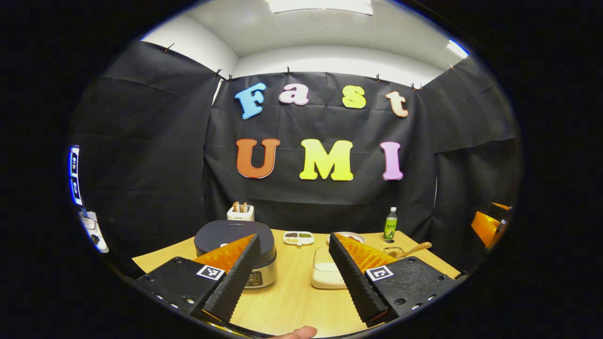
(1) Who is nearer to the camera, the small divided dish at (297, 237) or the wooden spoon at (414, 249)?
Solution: The wooden spoon.
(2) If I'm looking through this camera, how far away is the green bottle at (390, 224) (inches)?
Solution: Approximately 25.0 inches.
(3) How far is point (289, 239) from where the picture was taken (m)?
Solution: Approximately 0.691 metres.
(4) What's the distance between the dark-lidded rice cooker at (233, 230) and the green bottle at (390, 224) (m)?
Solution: Approximately 0.723 metres.
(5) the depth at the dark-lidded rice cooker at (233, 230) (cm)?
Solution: Approximately 38.1 centimetres.
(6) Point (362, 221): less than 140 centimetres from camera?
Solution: Yes.
